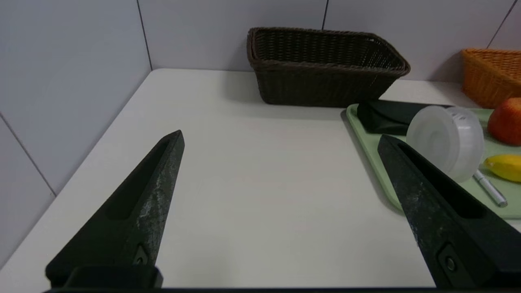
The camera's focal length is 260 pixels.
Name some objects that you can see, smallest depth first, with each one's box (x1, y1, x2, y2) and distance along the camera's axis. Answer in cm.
black plastic object: [378, 135, 521, 289]; 7.1 cm
clear plastic container: [406, 106, 484, 182]; 32.4 cm
silver marker pen: [473, 170, 508, 208]; 35.8 cm
green cutting board: [346, 104, 521, 219]; 37.1 cm
yellow banana: [484, 154, 521, 182]; 37.4 cm
dark brown wicker basket: [247, 28, 410, 107]; 43.7 cm
red apple: [488, 98, 521, 146]; 44.5 cm
black plastic object: [357, 100, 433, 136]; 45.2 cm
orange wicker basket: [462, 49, 521, 109]; 52.8 cm

